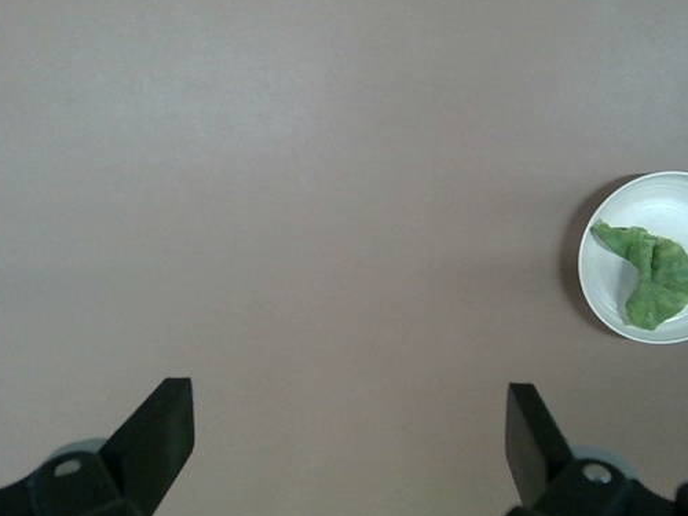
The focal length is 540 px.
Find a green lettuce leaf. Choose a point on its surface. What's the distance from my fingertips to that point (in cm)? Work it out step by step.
Where the fingertips would meet: at (350, 409), depth ≈ 16.4 cm
Green lettuce leaf: at (669, 284), depth ≈ 60.9 cm
Forward = object depth - fingertip depth = 60.9 - 16.4 = 44.5 cm
Right of the fingertips ≈ 33.8 cm
Down from the fingertips ≈ 2.5 cm
Straight-line distance = √(forward² + right² + down²) = √(44.5² + 33.8² + 2.5²) = 55.9 cm
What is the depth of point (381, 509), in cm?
67.0
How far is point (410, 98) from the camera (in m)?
0.603
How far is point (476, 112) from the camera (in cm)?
60.3
